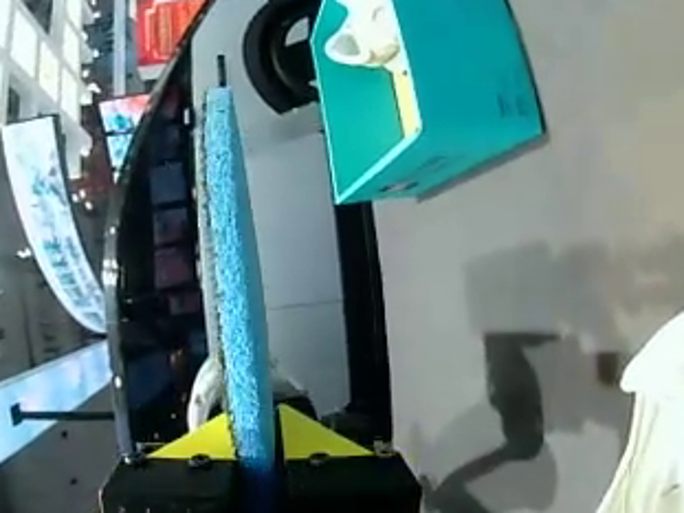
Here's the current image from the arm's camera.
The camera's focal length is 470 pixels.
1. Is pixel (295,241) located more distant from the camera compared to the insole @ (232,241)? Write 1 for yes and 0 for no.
1
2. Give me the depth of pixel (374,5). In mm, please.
Pixel (374,5) appears at a camera distance of 540 mm.
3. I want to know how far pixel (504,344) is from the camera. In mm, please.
From the viewpoint of this photo, pixel (504,344) is 546 mm away.
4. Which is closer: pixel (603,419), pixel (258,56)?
Of pixel (603,419) and pixel (258,56), the lower depth value goes to pixel (603,419).
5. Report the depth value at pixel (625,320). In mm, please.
Looking through the camera, pixel (625,320) is about 342 mm away.
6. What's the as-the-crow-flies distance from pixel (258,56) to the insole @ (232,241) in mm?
The segment joining pixel (258,56) and the insole @ (232,241) has a length of 2927 mm.
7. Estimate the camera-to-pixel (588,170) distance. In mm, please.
From where the picture was taken, pixel (588,170) is about 371 mm away.
